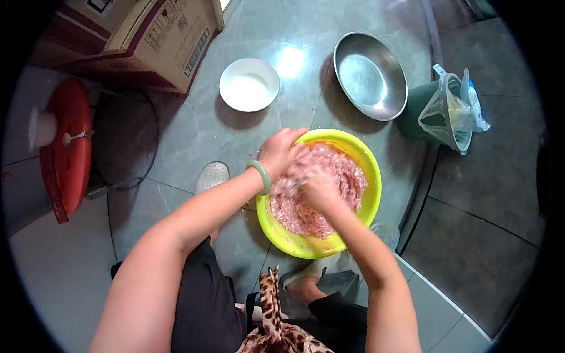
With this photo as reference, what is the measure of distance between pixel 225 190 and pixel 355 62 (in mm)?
597

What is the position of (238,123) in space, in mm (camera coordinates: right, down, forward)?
(-105, -149, 494)

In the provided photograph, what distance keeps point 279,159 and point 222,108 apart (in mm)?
260

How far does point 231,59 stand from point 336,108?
1.191 feet

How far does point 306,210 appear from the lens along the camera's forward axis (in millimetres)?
501

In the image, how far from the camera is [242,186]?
30.8cm

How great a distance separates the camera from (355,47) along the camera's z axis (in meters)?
0.448

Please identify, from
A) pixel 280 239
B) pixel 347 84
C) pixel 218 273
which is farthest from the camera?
pixel 347 84

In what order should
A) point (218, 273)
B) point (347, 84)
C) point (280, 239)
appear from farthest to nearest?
point (347, 84)
point (280, 239)
point (218, 273)

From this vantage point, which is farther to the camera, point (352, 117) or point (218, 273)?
point (352, 117)

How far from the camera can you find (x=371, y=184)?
0.472 metres

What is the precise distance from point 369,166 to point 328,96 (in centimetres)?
25.3

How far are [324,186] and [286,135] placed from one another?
0.503ft

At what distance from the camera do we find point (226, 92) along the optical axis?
0.410 metres

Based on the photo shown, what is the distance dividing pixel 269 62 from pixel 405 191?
2.401 ft

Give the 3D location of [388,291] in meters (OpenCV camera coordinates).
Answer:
(0.184, 0.189, 0.205)

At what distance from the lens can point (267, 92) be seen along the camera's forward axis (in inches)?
18.19

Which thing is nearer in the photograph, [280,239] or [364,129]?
[280,239]

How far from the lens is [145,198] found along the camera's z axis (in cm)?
48.1

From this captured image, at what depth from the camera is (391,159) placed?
59.7cm

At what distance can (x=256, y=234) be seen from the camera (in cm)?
56.8

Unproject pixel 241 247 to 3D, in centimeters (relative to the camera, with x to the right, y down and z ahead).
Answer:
(-11.2, 24.3, 56.8)
